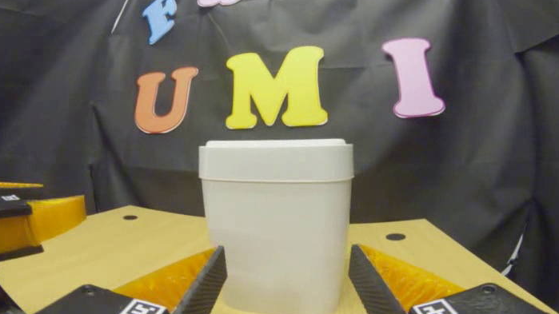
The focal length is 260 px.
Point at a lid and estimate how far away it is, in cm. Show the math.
Location: (234, 160)
Edge pixels: (199, 160), (352, 160)
Apparent size = 352 - 199 = 153 px
True size ~ 18.8 cm
Depth = focal length * true size / apparent size = 260 * 18.8 / 153 = 31.9 cm
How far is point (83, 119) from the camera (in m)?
0.89
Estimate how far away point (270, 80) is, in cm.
85.9
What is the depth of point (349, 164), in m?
0.29
